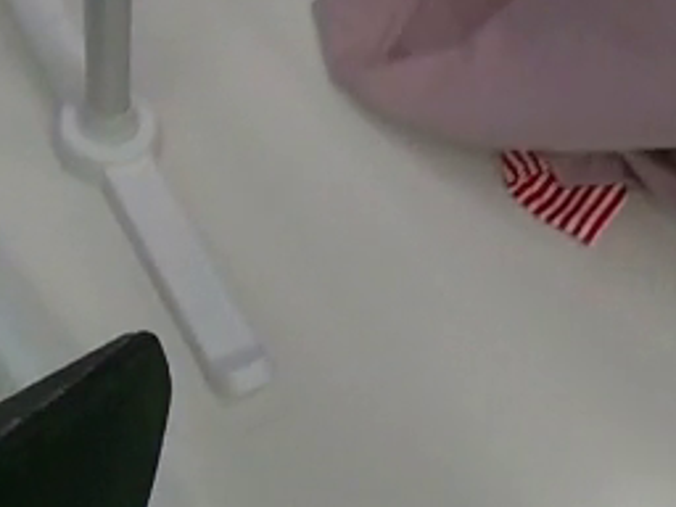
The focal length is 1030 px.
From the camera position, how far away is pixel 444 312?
0.629 metres

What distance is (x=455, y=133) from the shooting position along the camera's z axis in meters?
0.666

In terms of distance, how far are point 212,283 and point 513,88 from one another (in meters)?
0.212

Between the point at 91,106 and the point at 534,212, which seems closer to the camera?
the point at 91,106

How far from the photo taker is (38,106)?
66.2 centimetres

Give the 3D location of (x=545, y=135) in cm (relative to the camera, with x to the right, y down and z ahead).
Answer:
(12.6, -7.1, 61.5)

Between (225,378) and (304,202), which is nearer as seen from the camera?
(225,378)

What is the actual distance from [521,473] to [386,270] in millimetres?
148

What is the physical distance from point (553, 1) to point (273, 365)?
0.264 meters

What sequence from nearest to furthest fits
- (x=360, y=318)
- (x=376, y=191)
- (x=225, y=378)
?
(x=225, y=378) < (x=360, y=318) < (x=376, y=191)

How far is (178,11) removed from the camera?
2.343 feet

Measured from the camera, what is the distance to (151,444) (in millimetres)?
151

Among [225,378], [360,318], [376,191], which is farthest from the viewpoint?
[376,191]

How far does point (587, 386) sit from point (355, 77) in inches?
10.16

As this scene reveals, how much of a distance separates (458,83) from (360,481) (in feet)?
0.836

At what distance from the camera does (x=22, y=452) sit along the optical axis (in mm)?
109

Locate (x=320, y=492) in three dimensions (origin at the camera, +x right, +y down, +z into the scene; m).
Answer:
(-0.008, 0.129, 0.567)

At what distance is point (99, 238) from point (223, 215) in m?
0.073

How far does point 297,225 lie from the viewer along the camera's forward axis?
2.118 feet

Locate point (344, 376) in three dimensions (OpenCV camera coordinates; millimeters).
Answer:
(5, 71, 601)

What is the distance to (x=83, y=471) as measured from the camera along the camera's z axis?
0.410ft

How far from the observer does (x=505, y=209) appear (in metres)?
0.671

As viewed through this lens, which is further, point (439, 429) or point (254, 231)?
point (254, 231)
